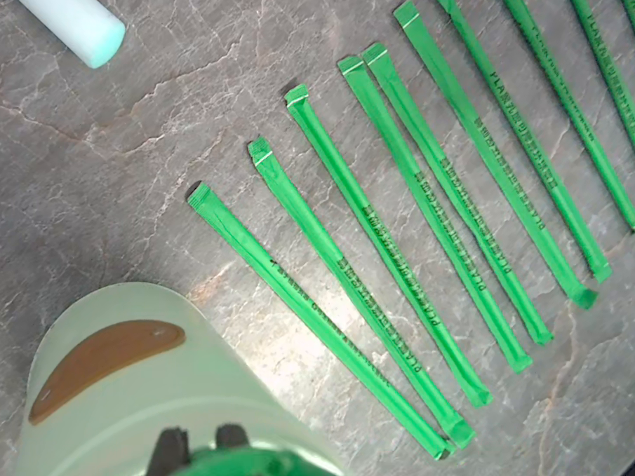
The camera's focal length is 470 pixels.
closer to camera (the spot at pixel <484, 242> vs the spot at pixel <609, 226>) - The spot at pixel <484, 242>.
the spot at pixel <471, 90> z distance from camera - 13 inches.
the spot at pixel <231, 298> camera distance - 11 inches.
